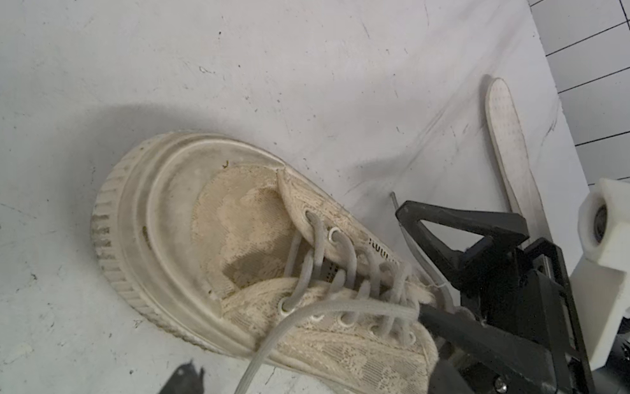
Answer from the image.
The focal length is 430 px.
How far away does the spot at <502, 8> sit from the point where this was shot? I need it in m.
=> 0.55 m.
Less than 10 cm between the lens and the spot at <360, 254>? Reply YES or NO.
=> NO.
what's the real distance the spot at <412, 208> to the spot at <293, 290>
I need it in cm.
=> 11 cm.
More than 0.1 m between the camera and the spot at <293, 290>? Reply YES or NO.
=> YES.
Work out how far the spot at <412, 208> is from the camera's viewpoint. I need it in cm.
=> 27 cm.
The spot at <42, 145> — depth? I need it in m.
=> 0.19 m.
